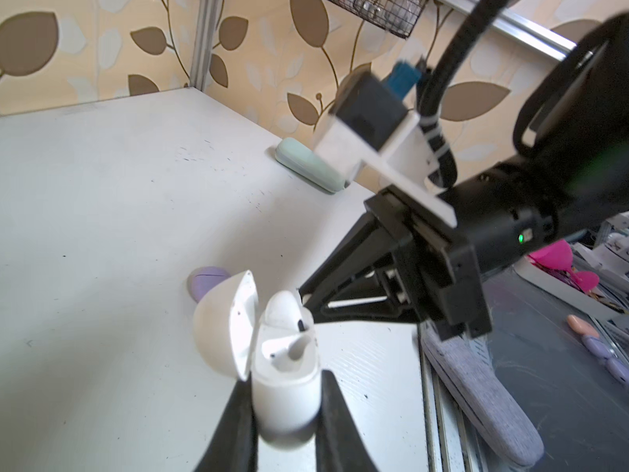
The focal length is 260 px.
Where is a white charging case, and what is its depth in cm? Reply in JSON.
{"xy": [278, 354], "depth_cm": 8.0}
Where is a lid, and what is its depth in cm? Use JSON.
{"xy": [226, 308], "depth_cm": 8.6}
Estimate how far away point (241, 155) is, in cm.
59.2
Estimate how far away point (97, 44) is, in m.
0.503
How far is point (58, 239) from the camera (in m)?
0.297
